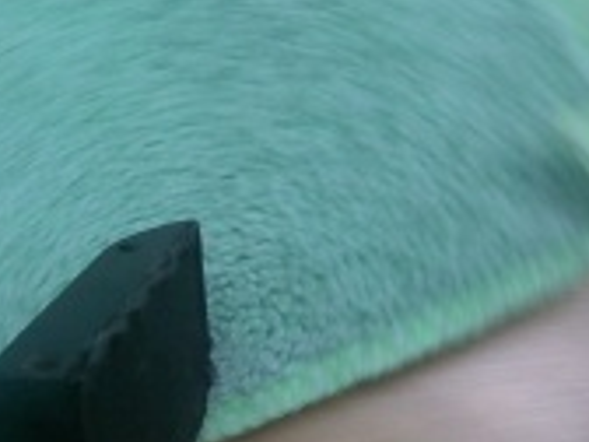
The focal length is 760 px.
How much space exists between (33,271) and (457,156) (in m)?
0.06

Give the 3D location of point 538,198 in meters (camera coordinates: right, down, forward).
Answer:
(0.035, -0.003, 0.107)

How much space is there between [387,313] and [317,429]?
1.9cm

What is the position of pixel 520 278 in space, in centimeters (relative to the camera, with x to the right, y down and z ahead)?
(3.2, 0.8, 10.6)

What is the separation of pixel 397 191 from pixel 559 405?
0.139 feet

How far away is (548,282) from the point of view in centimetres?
10.5

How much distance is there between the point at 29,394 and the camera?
0.229 ft

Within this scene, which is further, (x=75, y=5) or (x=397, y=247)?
(x=75, y=5)

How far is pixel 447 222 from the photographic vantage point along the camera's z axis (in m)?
0.11

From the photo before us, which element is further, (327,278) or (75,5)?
(75,5)

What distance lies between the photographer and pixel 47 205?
4.43 inches

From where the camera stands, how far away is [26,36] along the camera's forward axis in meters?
0.13

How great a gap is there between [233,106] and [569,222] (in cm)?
5.2

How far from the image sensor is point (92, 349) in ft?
0.24

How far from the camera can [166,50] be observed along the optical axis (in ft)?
0.40

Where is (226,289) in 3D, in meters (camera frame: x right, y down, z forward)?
(-0.009, 0.010, 0.109)

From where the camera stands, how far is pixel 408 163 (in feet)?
0.36

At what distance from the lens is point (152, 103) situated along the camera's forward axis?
11.8cm

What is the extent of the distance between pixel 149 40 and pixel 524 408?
0.269 ft

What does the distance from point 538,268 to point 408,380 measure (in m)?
0.03
